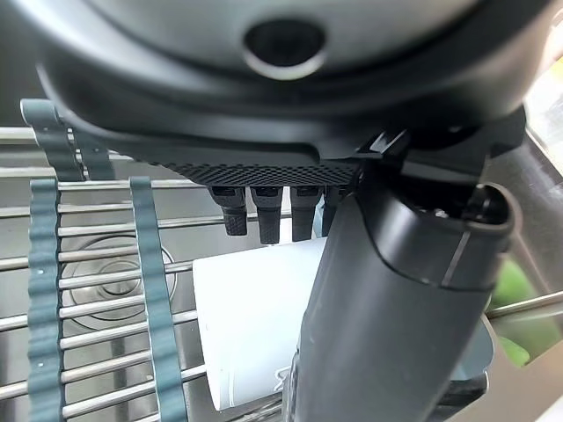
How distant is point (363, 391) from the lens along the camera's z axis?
81 mm

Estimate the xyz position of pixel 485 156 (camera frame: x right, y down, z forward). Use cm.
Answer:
(4.4, -1.5, 6.0)

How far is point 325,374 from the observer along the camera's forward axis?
8.7 centimetres

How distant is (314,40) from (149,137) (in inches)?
1.56

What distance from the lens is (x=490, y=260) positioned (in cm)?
6.2

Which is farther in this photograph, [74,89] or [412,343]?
[412,343]

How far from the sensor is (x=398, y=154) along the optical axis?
0.063 metres

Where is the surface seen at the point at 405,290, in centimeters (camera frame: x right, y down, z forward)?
(2.8, 1.8, 6.8)

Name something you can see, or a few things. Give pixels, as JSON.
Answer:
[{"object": "cup", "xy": [251, 326]}]

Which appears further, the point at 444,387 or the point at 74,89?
the point at 444,387

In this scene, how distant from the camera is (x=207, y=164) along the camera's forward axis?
0.236ft

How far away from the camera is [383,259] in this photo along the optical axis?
0.068 meters

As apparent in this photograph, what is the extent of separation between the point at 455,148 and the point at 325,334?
0.211 ft

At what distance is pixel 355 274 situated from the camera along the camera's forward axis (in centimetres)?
7.4

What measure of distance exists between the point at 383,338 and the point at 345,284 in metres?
0.018

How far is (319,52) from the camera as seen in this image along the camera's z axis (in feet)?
0.151

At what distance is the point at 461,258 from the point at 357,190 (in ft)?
0.099
